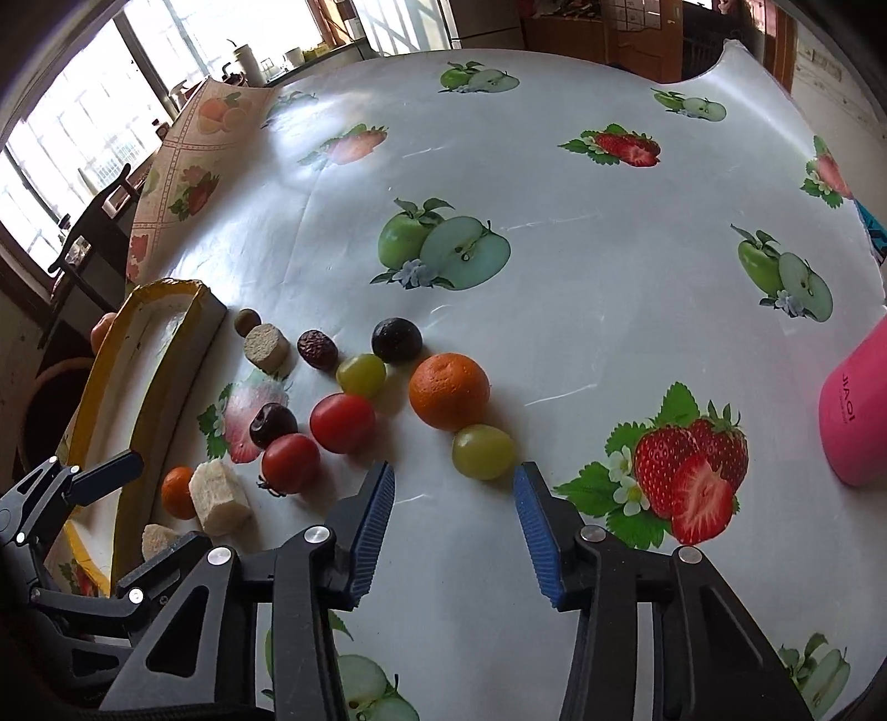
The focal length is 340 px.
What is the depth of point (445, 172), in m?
0.235
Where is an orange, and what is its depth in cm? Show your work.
Position in the image: (448, 386)
Edges: (410, 379), (486, 402)
Apparent size = sqrt((486 - 410)^2 + (402 - 379)^2) = 79 px
Physical size ≈ 3.5 cm
Distance = focal length * physical size / apparent size = 340 * 3.5 / 79 = 15.1 cm
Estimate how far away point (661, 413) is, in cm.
13.7
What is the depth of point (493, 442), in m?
0.136
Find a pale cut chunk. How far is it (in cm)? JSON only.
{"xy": [217, 494], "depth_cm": 14.7}
